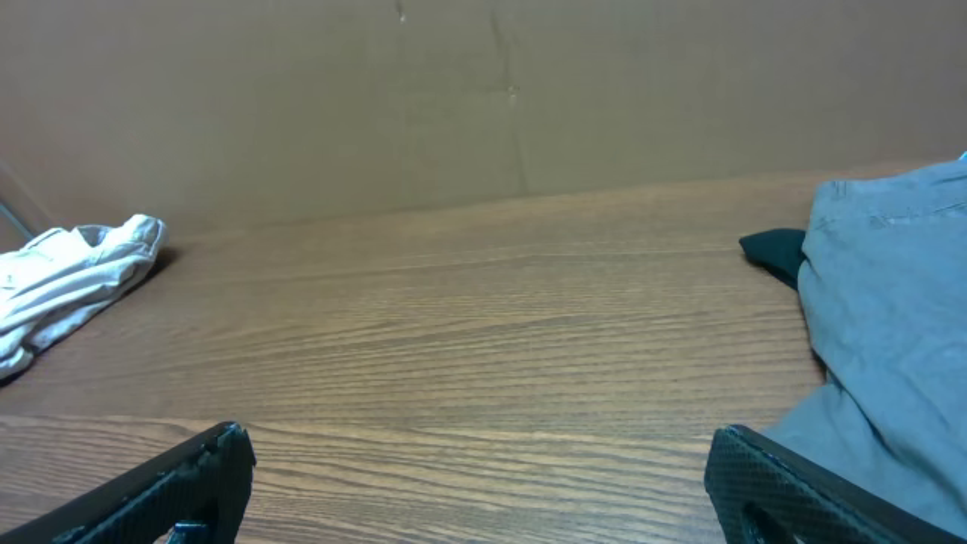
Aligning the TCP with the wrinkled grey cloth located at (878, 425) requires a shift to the right.
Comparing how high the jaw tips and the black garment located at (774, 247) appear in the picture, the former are lower.
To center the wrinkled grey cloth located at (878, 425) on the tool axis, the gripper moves 7.9 in right and 4.0 in down.
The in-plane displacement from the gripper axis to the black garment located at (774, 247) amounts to 9.4 in right and 3.1 in down.
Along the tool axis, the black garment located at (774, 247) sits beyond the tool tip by 11.8 in.
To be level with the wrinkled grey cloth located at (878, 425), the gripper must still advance 4.7 in.
